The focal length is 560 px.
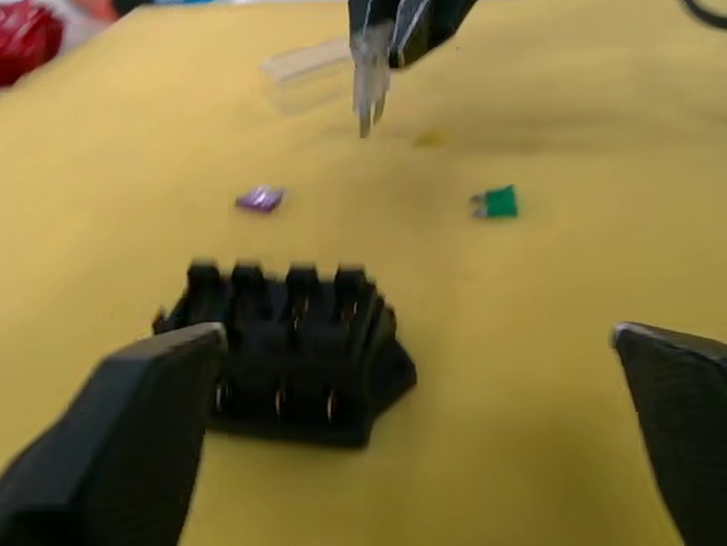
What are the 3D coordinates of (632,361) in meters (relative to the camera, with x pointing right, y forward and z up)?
(0.047, 0.096, -0.015)

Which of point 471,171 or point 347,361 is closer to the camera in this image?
point 347,361

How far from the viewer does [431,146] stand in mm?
279

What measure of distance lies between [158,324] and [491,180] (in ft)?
0.507

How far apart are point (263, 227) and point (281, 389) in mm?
106

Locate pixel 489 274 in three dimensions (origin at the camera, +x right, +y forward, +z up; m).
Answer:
(0.046, 0.204, 0.000)

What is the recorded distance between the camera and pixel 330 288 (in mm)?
168

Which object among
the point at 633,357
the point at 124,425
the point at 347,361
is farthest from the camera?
the point at 347,361

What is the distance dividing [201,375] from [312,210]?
169mm

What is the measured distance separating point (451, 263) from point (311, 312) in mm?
72

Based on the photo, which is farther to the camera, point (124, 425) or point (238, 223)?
point (238, 223)

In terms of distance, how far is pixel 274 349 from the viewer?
0.499 ft

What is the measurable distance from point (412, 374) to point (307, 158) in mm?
156

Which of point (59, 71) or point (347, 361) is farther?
point (59, 71)

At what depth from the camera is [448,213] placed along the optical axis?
0.774 feet

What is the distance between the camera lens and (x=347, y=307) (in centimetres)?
16.4

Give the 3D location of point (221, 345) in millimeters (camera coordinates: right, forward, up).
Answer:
(-26, 102, -13)

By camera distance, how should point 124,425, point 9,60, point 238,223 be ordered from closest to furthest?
point 124,425, point 238,223, point 9,60

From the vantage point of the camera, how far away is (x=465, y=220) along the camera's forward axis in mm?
231

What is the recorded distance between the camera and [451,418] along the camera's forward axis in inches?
6.35

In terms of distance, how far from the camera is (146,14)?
0.557 metres

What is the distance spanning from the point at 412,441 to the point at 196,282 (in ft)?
0.261

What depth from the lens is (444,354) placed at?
18.0 cm
